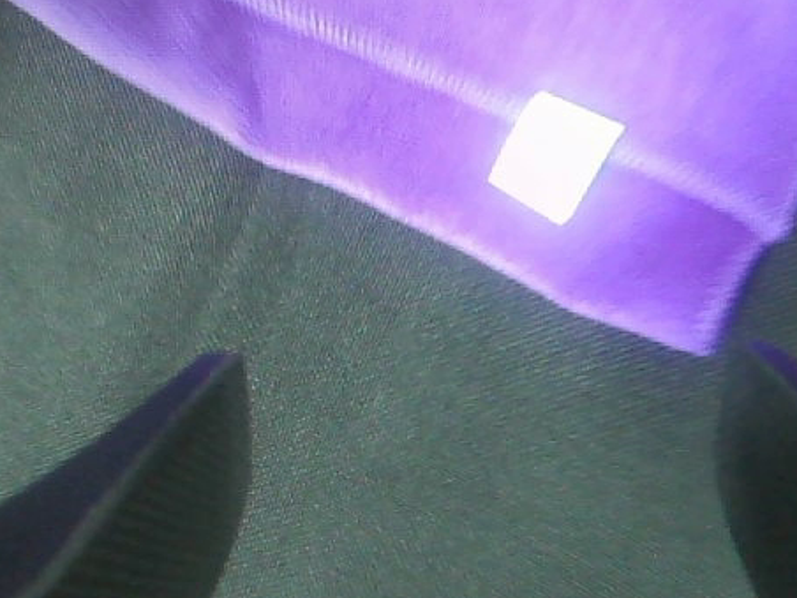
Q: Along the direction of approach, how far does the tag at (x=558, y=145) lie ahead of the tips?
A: The tag at (x=558, y=145): 13.5 cm.
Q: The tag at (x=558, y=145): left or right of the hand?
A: I'd say right.
